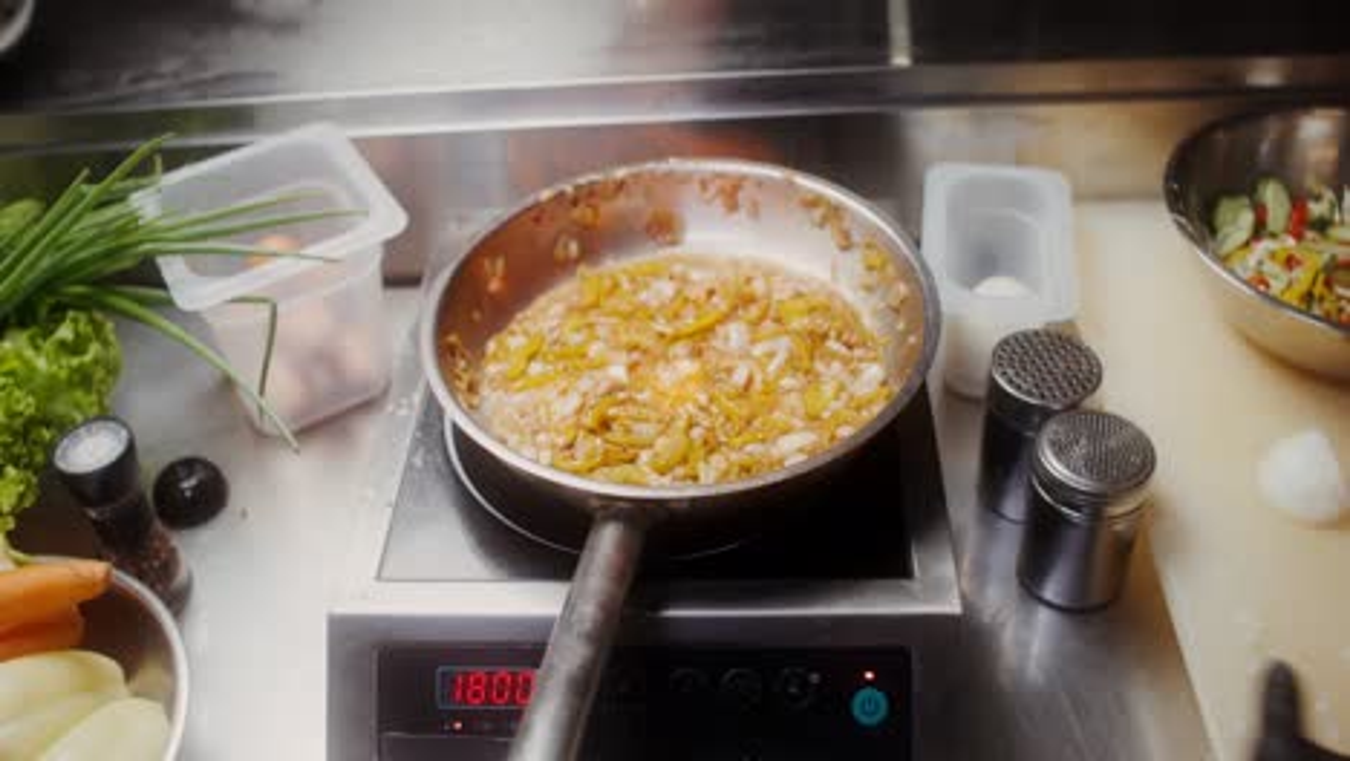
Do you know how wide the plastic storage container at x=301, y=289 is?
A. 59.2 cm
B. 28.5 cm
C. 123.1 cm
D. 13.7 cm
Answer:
D
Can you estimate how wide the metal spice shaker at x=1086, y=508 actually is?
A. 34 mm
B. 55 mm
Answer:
B
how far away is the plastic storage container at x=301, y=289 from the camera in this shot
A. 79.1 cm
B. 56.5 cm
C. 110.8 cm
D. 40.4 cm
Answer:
C
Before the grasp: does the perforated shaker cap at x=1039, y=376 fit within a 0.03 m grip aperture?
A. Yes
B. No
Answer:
B
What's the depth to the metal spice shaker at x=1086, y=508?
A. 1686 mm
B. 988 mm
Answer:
B
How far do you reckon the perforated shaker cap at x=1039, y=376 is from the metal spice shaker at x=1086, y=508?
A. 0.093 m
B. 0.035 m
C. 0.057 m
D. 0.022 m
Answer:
A
